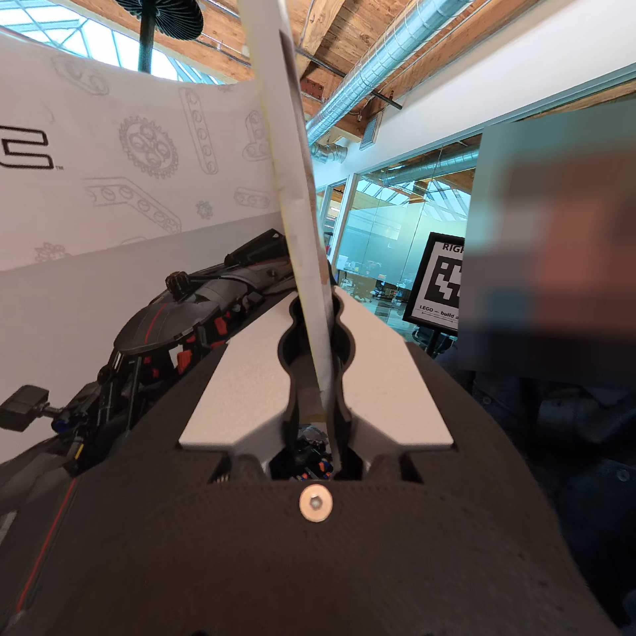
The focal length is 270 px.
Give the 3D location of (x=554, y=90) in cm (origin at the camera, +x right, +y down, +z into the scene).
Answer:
(154.1, -148.3, 174.0)

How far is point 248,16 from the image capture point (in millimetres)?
66

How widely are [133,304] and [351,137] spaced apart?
4971 millimetres

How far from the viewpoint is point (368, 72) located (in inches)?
91.67

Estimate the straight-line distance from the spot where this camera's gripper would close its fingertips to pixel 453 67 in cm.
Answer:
370.2

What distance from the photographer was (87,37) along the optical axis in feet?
13.389

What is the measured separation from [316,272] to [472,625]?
0.279ft

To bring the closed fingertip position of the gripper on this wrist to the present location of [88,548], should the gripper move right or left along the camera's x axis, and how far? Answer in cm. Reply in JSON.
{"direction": "left", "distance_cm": 4.0}

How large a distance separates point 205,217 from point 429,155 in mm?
3483

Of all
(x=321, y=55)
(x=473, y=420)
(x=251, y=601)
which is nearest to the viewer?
(x=251, y=601)

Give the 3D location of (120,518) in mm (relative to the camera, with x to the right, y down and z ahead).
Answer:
(-38, 38, 51)

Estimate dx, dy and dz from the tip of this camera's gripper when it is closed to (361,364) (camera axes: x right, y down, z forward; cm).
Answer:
(1.4, 3.0, -6.6)

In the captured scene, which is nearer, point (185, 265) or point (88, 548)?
point (88, 548)

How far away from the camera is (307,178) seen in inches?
3.44

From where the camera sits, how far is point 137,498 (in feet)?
0.175

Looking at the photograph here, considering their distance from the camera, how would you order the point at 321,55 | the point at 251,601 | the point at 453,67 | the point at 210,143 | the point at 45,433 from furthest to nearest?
the point at 321,55
the point at 453,67
the point at 210,143
the point at 45,433
the point at 251,601

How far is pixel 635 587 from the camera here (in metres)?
0.335

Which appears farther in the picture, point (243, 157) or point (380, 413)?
point (243, 157)

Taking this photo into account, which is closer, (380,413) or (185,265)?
(380,413)

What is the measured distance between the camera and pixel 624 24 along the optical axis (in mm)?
1463

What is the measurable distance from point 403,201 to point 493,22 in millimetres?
1505

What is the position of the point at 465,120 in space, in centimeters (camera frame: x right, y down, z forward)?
(132.3, -177.2, 239.3)

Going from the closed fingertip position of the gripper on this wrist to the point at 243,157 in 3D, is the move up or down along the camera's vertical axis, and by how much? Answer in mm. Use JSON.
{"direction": "up", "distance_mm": 78}

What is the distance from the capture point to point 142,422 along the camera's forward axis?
2.66 inches

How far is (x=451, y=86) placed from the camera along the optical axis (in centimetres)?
260.0

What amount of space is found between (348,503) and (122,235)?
0.491 feet

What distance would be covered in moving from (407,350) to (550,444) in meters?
0.488
